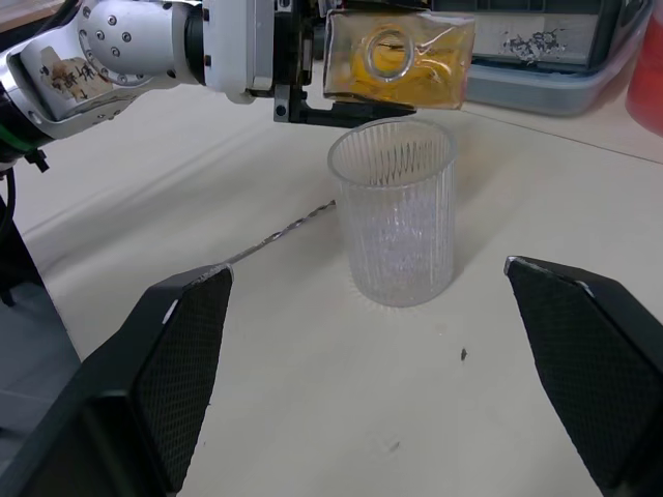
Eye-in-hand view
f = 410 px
the square bottle at [399, 61] distance from viewpoint: 0.211 m.
lens-to-point at [404, 384] distance: 0.216 m.
closer one (the point at [393, 45], the point at [599, 450]): The point at [599, 450].
est. distance the square bottle at [399, 61] to the point at [344, 375]: 0.170 m.
greater camera distance (the point at [121, 293], the point at [444, 311]): The point at [121, 293].
viewer distance to the point at [344, 375]: 0.226 m.
the point at [376, 224] distance from viewpoint: 0.212 m.
